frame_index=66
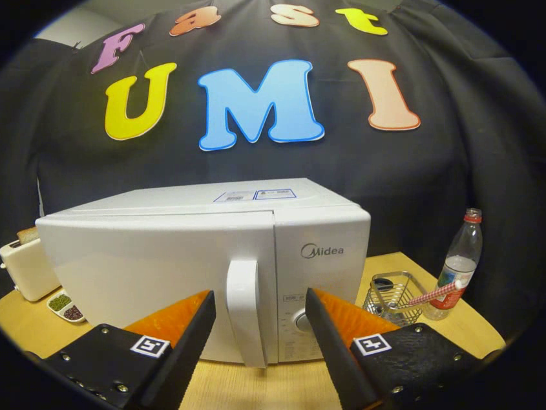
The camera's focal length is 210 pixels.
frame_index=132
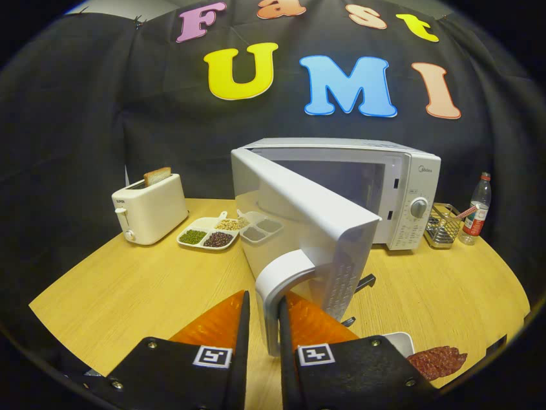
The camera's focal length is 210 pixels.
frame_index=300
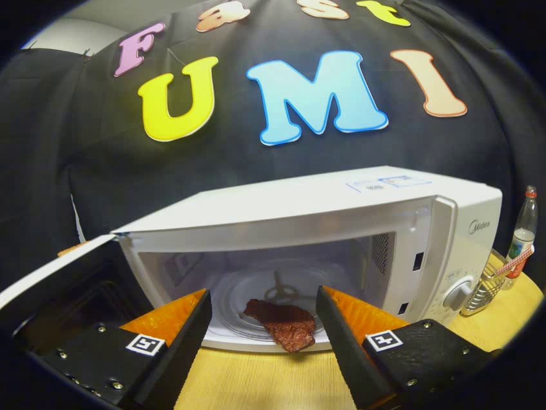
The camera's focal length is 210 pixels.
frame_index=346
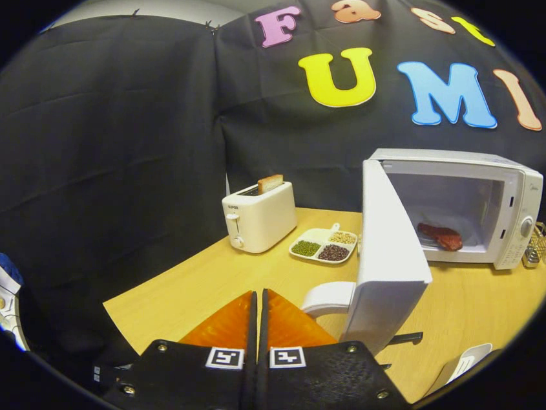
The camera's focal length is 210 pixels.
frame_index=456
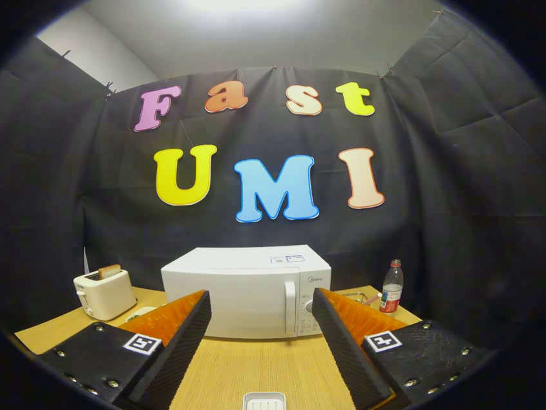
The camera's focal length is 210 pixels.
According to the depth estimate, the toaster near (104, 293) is 43 centimetres from the camera.
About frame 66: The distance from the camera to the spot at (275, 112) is 52 centimetres.
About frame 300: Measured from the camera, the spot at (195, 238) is 16 centimetres away.
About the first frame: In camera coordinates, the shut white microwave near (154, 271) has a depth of 14 centimetres.
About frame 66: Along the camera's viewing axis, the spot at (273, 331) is 16 centimetres out.
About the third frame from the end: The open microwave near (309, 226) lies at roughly 15 centimetres from the camera.
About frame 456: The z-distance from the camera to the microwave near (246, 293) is 43 centimetres.
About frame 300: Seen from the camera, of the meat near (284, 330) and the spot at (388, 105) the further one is the spot at (388, 105).
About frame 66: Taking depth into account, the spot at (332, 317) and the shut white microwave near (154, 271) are 13 centimetres apart.
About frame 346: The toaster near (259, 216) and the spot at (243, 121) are 62 centimetres apart.
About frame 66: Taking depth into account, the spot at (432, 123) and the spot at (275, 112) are 47 centimetres apart.
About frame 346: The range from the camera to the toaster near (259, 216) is 50 centimetres.
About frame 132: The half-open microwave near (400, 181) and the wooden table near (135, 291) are 58 centimetres apart.
